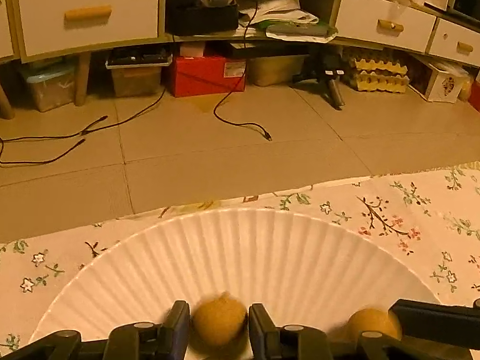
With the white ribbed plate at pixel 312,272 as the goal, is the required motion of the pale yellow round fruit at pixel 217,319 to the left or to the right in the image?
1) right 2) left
1
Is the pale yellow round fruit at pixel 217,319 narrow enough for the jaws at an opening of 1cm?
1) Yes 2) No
2
